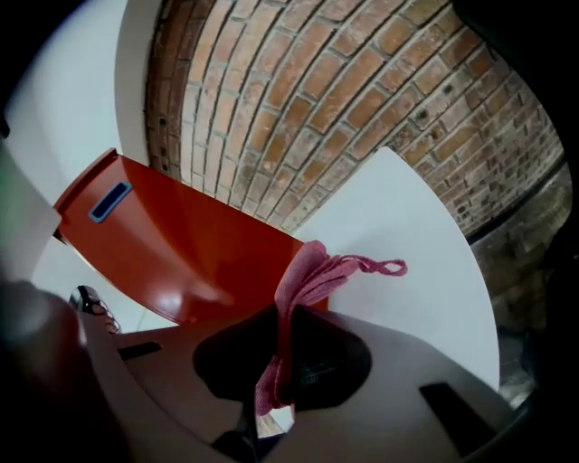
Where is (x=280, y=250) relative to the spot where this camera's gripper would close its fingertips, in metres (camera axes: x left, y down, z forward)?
(0.001, -0.033, 0.118)

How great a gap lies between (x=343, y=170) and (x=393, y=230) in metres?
0.22

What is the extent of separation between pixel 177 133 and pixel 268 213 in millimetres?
438

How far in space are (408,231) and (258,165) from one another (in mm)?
409

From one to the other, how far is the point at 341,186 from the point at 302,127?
0.656 ft

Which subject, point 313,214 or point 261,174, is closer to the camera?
point 261,174

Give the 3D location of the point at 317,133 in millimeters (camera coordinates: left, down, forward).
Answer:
(-77, -257, 284)

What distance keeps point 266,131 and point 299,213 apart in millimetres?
297

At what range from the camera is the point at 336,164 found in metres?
0.34

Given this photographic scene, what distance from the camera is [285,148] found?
1.084 feet

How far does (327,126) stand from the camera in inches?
10.45

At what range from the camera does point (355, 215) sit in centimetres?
30.8

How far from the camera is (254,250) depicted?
0.21 meters

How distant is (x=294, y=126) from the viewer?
0.28 metres

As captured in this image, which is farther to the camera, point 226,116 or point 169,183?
point 226,116

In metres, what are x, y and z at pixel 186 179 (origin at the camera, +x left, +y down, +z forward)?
(0.403, -0.239, 0.462)

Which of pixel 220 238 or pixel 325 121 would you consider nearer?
pixel 220 238

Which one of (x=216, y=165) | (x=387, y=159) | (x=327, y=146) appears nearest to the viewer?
(x=387, y=159)

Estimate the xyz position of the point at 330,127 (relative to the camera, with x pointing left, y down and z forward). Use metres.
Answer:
(-0.107, -0.263, 0.267)

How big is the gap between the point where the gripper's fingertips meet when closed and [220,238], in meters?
0.13

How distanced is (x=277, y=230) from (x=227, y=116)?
0.34 metres

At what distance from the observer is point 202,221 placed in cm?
18.4

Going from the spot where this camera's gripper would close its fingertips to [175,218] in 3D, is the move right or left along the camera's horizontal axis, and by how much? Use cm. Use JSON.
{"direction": "left", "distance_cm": 15.4}

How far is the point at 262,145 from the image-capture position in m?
0.33

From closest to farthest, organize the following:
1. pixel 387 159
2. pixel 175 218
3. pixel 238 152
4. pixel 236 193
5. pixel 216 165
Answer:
1. pixel 175 218
2. pixel 387 159
3. pixel 238 152
4. pixel 216 165
5. pixel 236 193

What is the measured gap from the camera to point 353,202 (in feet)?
1.07
